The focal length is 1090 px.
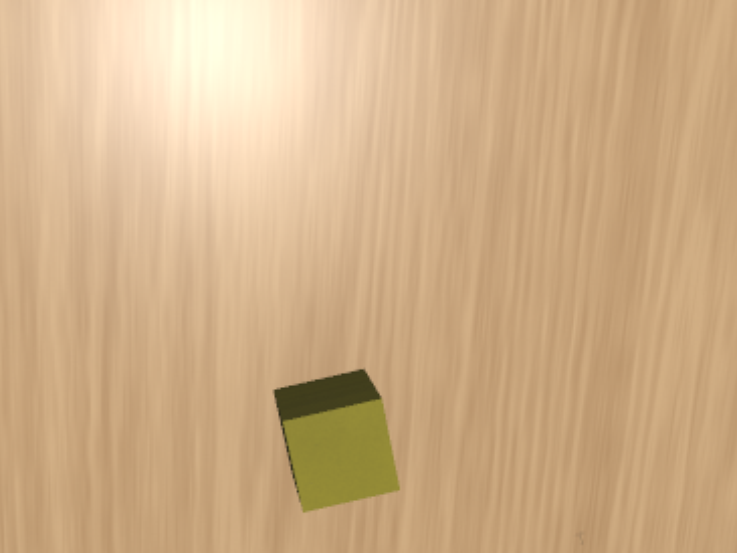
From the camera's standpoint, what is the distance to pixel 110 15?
0.709 feet

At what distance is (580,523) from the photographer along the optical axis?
0.850 ft

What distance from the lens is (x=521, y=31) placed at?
0.232m

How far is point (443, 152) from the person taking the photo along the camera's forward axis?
0.235 metres

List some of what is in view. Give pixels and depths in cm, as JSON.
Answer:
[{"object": "block", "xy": [336, 440], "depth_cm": 22.2}]

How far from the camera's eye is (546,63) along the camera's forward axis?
0.234m

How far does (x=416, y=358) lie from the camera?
243 mm

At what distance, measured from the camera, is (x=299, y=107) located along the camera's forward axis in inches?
8.94

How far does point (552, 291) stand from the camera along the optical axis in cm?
24.6
